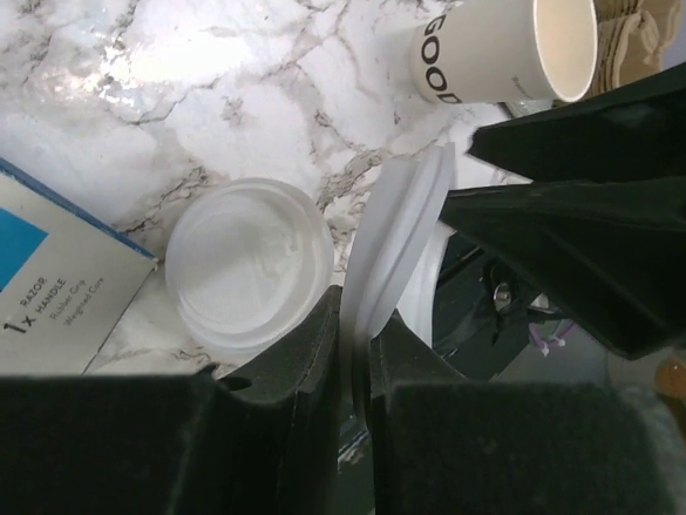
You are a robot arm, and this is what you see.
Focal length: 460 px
Q1. Is it untrue that the thin white plastic lid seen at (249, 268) is not right of the cup? Format: JSON
A1. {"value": "no"}

Q2. When the cup is dragged toward the photo's centre, which side of it leads, right or left? Format: JSON
A2. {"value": "left"}

Q3. With a gradient filter shading the lower part of the frame, which of the thin white plastic lid or the cup receives heavier shading? Format: JSON
A3. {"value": "the thin white plastic lid"}

